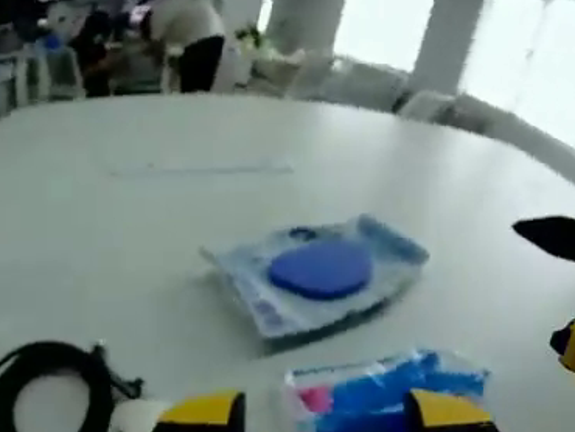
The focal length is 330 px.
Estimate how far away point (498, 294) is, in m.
0.360
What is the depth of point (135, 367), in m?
0.193
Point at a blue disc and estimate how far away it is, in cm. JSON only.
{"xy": [325, 269], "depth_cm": 31.0}
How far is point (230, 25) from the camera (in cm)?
429.0
